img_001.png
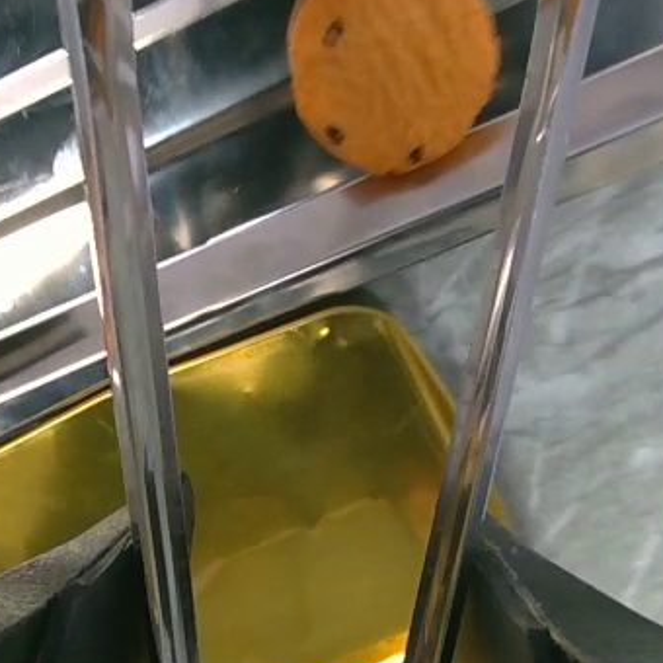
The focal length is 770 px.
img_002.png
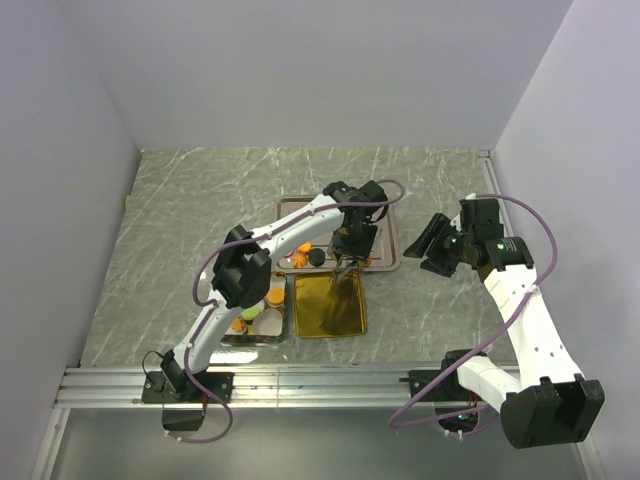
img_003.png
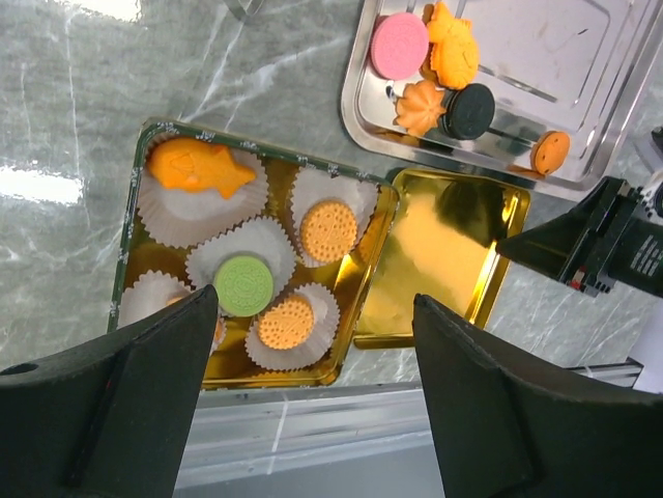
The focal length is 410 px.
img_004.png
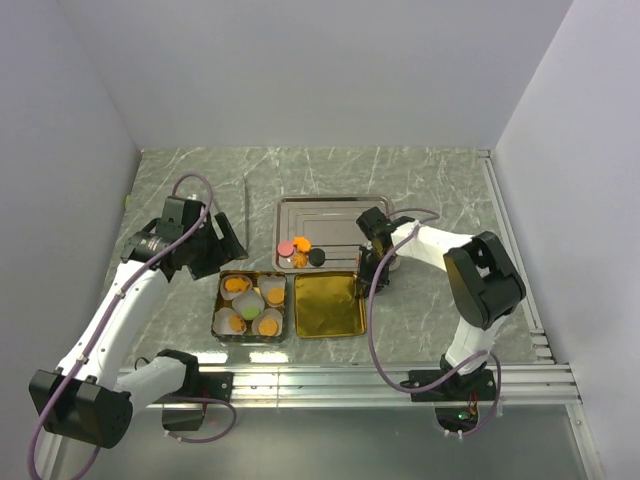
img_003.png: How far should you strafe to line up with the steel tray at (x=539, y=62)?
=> 19.2 centimetres to the right
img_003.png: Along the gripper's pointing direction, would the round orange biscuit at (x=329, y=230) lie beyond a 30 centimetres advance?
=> Nope
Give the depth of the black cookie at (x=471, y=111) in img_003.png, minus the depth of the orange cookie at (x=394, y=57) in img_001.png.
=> 18.7 centimetres
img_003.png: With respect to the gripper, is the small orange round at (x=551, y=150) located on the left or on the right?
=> Right
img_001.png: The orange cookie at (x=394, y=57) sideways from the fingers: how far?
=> 1.5 centimetres to the right
